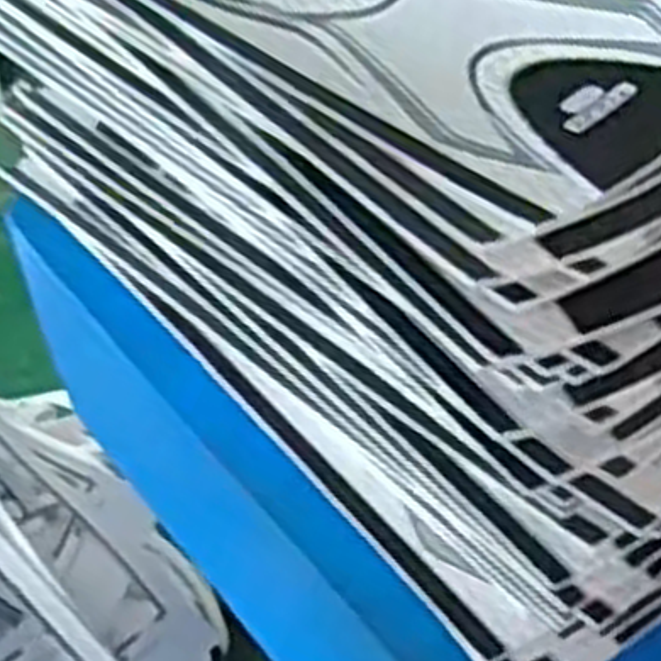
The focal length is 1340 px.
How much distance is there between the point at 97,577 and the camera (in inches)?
29.43

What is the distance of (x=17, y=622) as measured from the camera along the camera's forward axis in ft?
2.296

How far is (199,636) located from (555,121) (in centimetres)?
54.0

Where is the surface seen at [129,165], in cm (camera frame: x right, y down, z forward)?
(-6.3, -5.2, 43.3)

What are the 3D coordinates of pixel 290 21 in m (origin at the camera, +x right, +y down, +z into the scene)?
(-0.010, -0.079, 0.352)

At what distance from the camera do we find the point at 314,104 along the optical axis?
0.324 meters

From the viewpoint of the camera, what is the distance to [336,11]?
1.177 ft

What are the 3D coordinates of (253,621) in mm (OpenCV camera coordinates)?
(-27, 103, 471)

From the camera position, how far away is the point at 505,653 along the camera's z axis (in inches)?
12.69

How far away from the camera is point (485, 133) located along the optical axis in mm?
308

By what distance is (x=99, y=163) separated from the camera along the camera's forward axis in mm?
444

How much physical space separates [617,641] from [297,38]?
17.1 cm

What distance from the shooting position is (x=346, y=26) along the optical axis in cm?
35.0

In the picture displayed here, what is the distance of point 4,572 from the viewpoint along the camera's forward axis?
71.5 cm
